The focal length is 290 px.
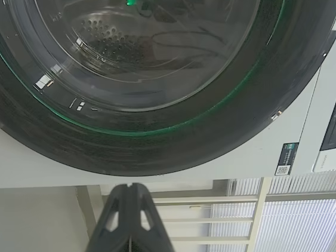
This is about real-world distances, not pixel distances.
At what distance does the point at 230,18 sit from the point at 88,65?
0.20 meters

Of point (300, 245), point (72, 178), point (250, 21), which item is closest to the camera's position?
point (250, 21)

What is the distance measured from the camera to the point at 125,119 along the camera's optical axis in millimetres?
418

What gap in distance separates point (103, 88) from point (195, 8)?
0.17 metres

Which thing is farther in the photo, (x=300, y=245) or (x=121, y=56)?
(x=300, y=245)

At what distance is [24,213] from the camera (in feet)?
3.22

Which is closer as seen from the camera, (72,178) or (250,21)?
(250,21)

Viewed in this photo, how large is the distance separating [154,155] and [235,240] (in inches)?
61.25

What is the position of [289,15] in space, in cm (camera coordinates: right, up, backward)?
(13.4, 12.4, -35.4)

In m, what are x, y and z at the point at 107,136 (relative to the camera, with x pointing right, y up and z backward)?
(-0.089, -0.016, -0.417)

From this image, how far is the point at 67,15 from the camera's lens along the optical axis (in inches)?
15.67

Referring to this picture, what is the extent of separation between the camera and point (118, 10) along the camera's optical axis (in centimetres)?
40.5

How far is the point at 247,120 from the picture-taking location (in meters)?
0.40

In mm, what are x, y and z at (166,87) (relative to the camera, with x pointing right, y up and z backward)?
(-4, 55, -424)

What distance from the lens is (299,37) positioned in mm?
358

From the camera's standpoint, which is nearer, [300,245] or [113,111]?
[113,111]

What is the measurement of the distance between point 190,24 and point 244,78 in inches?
3.91

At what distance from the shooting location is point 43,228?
1.14 m

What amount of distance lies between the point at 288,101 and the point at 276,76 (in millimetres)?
35

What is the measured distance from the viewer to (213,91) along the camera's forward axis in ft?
1.33

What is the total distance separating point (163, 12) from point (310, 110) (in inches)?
10.21

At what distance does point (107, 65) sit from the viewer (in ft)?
1.40

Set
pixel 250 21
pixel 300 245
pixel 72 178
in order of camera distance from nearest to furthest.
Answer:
pixel 250 21, pixel 72 178, pixel 300 245
